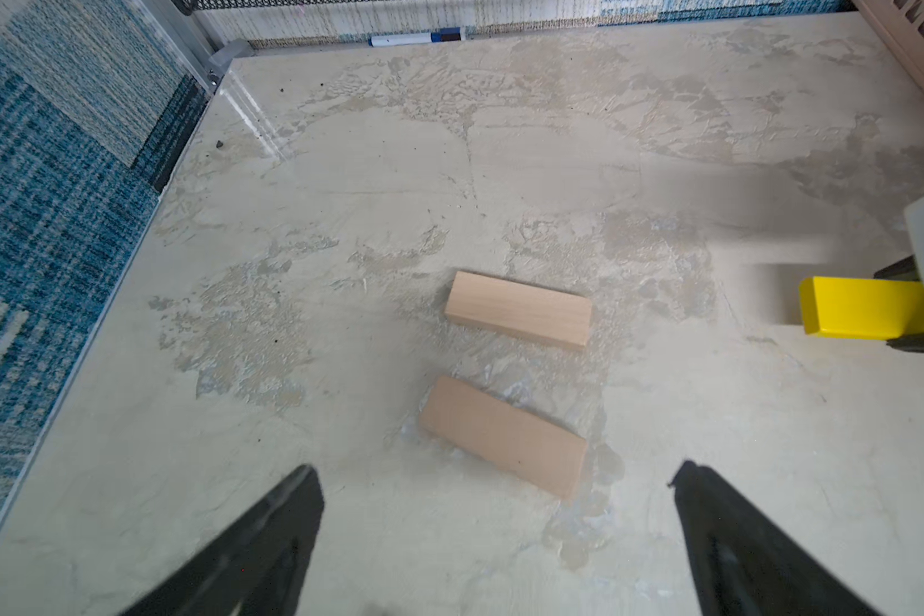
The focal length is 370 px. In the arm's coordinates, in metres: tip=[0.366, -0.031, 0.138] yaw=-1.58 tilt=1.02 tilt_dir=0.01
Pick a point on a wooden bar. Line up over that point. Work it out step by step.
Wooden bar: at (522, 311)
Where the gripper would land: (521, 502)
Gap right in the picture ~ 0.002 m
Gap up in the picture ~ 0.098 m
Picture right, in the arm's axes = (cos(yaw), sin(yaw)) = (cos(-1.58), sin(-1.58)) = (-0.009, -1.000)
Picture up, in the arm's axes = (-sin(yaw), cos(yaw)) = (1.000, -0.009)
Move = gap right * picture right + gap up * picture up = 0.002 * (-0.009, -1.000) + 0.098 * (1.000, -0.009) = (0.098, -0.003) m
Goal = tip + move = (0.366, -0.031) + (0.098, -0.003) = (0.464, -0.034) m
Length of the move = sqrt(0.098**2 + (-0.003)**2) = 0.098 m
Lined up before the move (within 0.02 m)? 0.098 >= 0.02, so no
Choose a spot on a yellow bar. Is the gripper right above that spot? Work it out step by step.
Yellow bar: at (849, 308)
Where the gripper would land: (521, 502)
Gap right in the picture ~ 0.181 m
Gap up in the picture ~ 0.084 m
Picture right, in the arm's axes = (cos(yaw), sin(yaw)) = (cos(-1.58), sin(-1.58)) = (-0.009, -1.000)
Picture up, in the arm's axes = (-sin(yaw), cos(yaw)) = (1.000, -0.009)
Move = gap right * picture right + gap up * picture up = 0.181 * (-0.009, -1.000) + 0.084 * (1.000, -0.009) = (0.082, -0.182) m
Goal = tip + move = (0.366, -0.031) + (0.082, -0.182) = (0.448, -0.213) m
Length of the move = sqrt(0.082**2 + (-0.182)**2) = 0.200 m
Lined up (within 0.02 m)? 0.200 >= 0.02, so no
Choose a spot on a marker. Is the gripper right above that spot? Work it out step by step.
Marker: at (448, 35)
Where the gripper would land: (521, 502)
Gap right in the picture ~ -0.070 m
Gap up in the picture ~ 0.406 m
Picture right, in the arm's axes = (cos(yaw), sin(yaw)) = (cos(-1.58), sin(-1.58)) = (-0.009, -1.000)
Picture up, in the arm's axes = (-sin(yaw), cos(yaw)) = (1.000, -0.009)
Move = gap right * picture right + gap up * picture up = -0.070 * (-0.009, -1.000) + 0.406 * (1.000, -0.009) = (0.407, 0.066) m
Goal = tip + move = (0.366, -0.031) + (0.407, 0.066) = (0.773, 0.035) m
Length of the move = sqrt(0.407**2 + 0.066**2) = 0.412 m
Lined up (within 0.02 m)? 0.412 >= 0.02, so no
